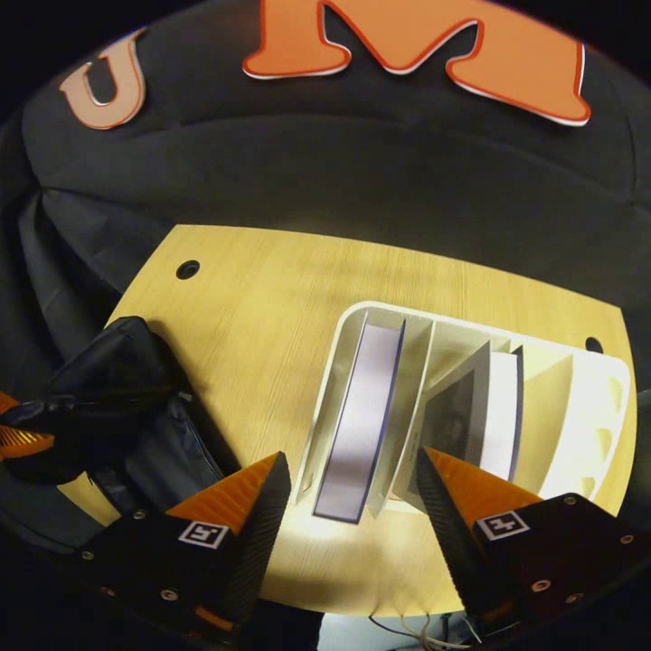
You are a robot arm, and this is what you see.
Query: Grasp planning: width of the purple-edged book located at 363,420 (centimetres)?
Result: 3.4 centimetres
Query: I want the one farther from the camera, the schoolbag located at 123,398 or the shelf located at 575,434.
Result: the schoolbag
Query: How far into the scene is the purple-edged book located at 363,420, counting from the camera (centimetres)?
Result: 19.6 centimetres
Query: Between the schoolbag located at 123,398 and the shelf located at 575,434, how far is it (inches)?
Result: 23.2 inches
